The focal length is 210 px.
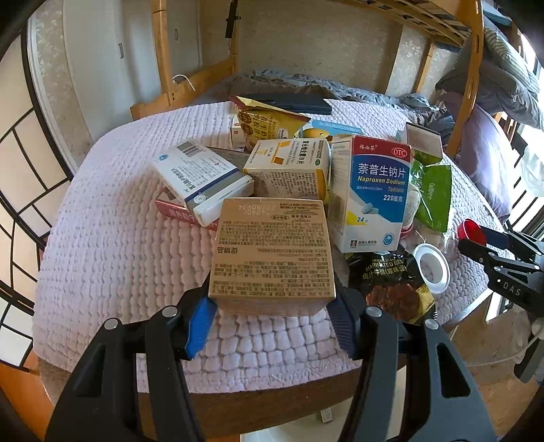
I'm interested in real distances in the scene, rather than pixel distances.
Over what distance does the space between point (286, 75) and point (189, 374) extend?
2045 millimetres

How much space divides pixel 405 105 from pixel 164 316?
224.1cm

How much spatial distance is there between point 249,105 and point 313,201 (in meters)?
0.108

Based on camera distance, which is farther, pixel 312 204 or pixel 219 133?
pixel 219 133

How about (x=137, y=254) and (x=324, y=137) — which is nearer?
(x=137, y=254)

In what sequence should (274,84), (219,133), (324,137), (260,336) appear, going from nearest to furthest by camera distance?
(260,336) → (324,137) → (219,133) → (274,84)

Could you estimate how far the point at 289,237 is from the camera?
0.098 m

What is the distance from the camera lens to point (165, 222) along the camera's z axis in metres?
0.167

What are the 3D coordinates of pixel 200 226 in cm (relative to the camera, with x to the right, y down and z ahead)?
(-5.7, 0.4, 16.5)

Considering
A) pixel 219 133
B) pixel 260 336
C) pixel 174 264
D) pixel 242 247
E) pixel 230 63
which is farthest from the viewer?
pixel 230 63

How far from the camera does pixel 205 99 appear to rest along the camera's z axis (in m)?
1.246

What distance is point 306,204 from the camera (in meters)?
0.110

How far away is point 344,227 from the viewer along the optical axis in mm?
124

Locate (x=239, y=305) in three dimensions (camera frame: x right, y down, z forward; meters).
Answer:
(-0.014, 0.039, 0.092)

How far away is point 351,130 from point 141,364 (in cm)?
32.7

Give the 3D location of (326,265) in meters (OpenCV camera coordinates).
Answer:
(0.026, 0.020, 0.090)

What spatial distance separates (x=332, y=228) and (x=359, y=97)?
5.867 feet

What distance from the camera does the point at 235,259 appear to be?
0.300ft

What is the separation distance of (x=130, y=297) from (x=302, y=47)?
2.439 meters

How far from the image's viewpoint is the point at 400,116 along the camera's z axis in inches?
14.69

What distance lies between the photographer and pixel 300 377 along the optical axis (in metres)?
0.104

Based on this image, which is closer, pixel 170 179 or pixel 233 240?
pixel 233 240

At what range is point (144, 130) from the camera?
26.8cm
